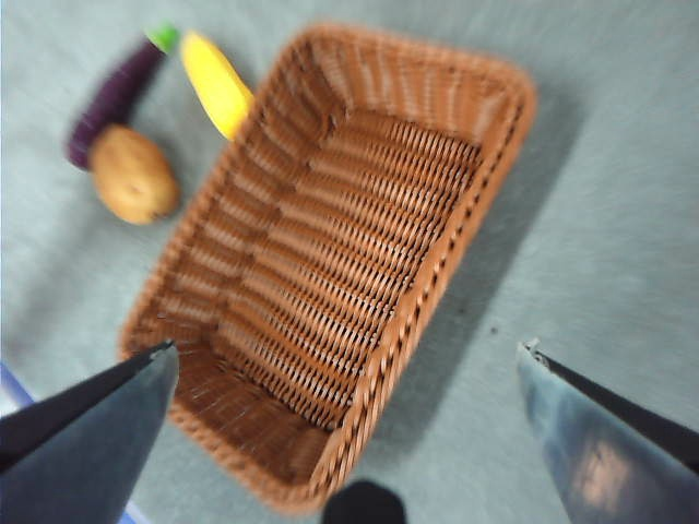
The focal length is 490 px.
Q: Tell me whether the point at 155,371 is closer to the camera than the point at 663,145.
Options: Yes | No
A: Yes
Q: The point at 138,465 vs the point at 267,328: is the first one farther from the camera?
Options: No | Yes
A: No
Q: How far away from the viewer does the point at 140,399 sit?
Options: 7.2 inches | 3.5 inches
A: 3.5 inches
